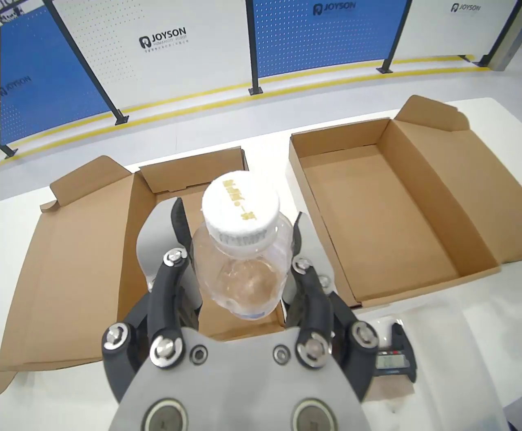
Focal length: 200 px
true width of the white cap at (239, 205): 3 cm
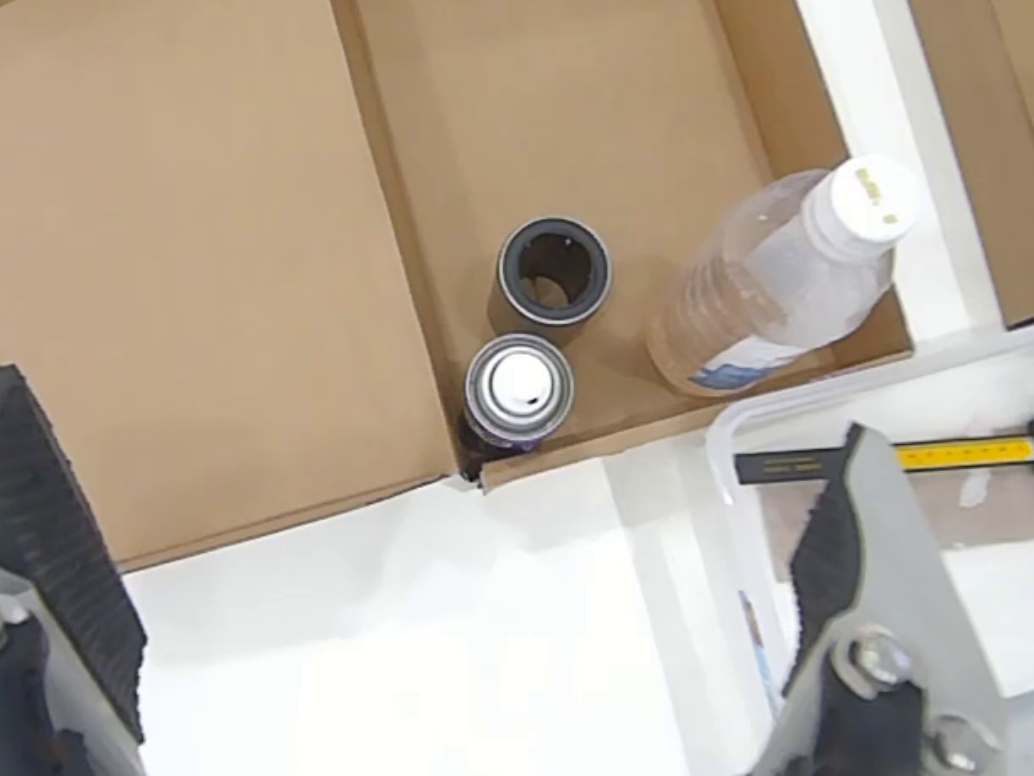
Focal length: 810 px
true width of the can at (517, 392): 5 cm
